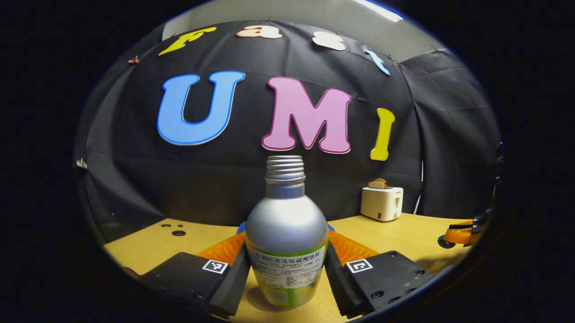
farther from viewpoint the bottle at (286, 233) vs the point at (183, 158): the point at (183, 158)
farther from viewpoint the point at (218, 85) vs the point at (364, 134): the point at (364, 134)
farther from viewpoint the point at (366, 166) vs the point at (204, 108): the point at (366, 166)
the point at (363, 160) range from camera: 22.5 inches
